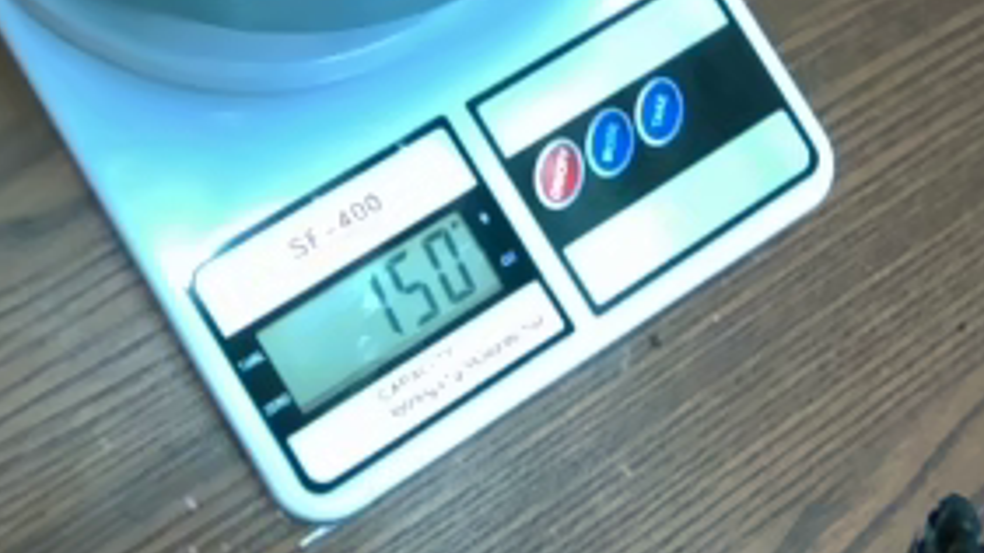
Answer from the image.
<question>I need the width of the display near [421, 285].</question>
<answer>0.020 m</answer>
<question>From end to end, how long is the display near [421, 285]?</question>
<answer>0.051 m</answer>
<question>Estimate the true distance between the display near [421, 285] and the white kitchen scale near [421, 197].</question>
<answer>0.019 m</answer>
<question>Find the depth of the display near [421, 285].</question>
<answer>0.247 m</answer>
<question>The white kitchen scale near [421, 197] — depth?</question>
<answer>0.250 m</answer>
